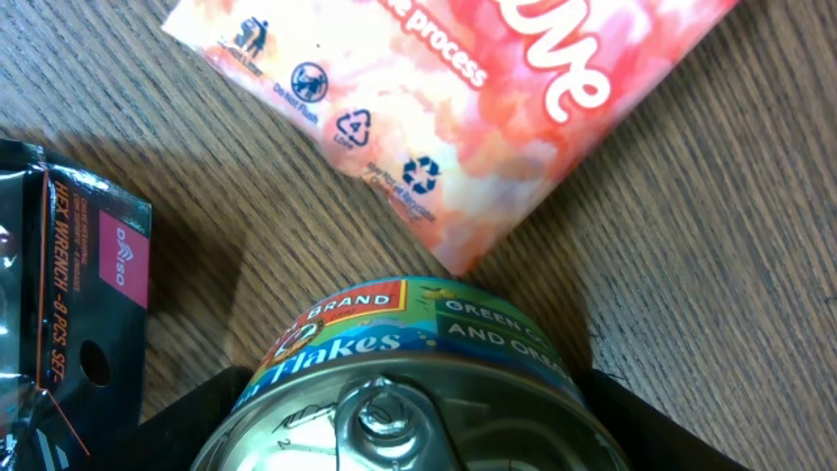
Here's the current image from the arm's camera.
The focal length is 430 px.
1. Treated as a south-up map, would the packet at <454, 97> lie to the north of the can at <411, 380>?
no
2. If y grows downward from the top of the photo, does the packet at <454, 97> have a smaller y than the can at <411, 380>?
yes
